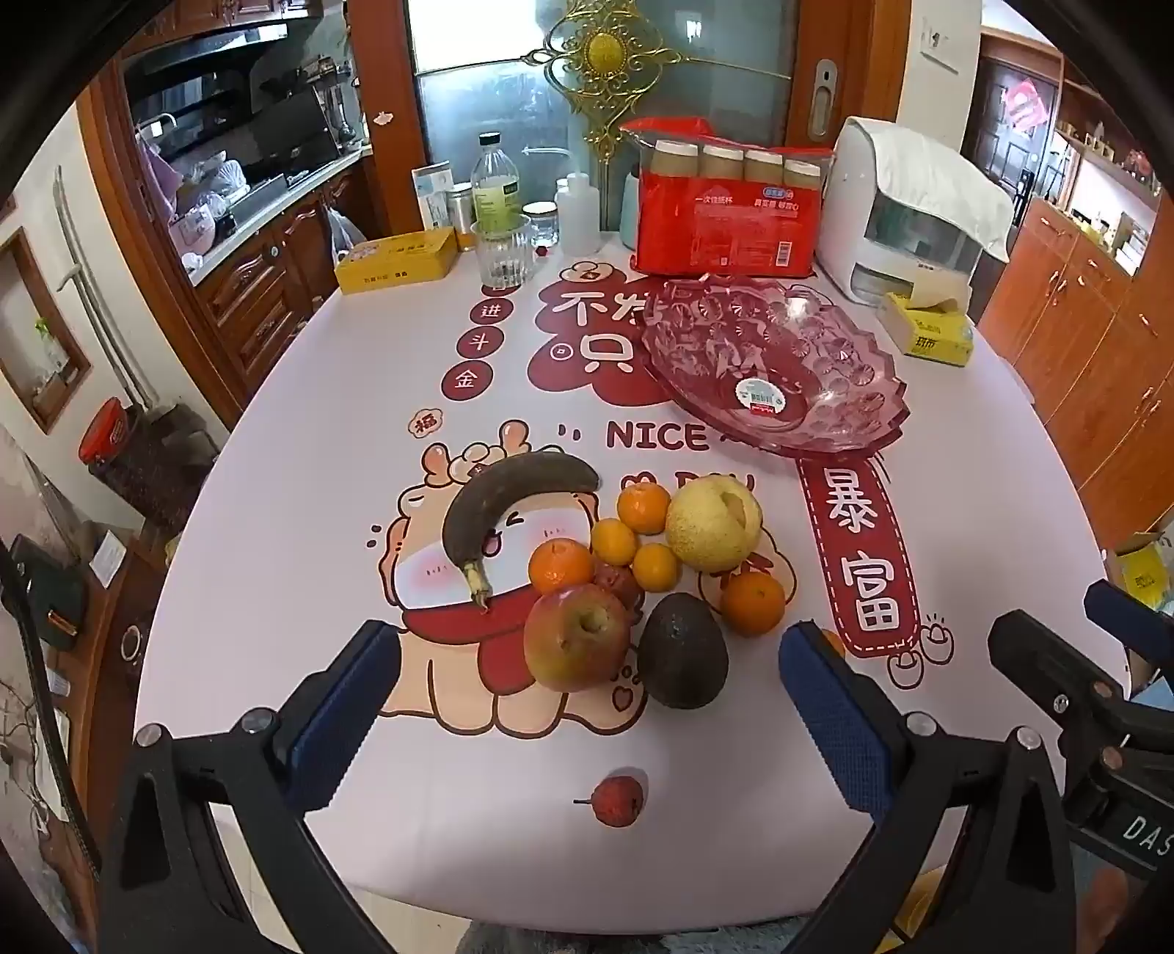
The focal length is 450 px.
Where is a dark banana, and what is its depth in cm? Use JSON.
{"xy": [483, 501], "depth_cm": 33.6}
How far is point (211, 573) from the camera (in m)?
0.33
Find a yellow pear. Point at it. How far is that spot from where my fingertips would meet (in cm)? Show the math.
Where the fingertips would meet: at (583, 615), depth ≈ 13.1 cm
Yellow pear: at (715, 518), depth ≈ 28.5 cm
Ahead = object depth − fingertip depth = 28.5 − 13.1 = 15.4 cm
Right of the fingertips ≈ 8.6 cm
Down from the fingertips ≈ -2.1 cm
Distance = √(ahead² + right² + down²) = √(15.4² + 8.6² + (-2.1)²) = 17.8 cm
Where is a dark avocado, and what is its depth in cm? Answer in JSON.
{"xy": [682, 660], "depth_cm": 24.3}
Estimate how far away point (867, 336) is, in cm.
39.4
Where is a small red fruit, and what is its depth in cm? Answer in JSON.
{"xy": [617, 800], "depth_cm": 21.7}
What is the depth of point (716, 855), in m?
0.21
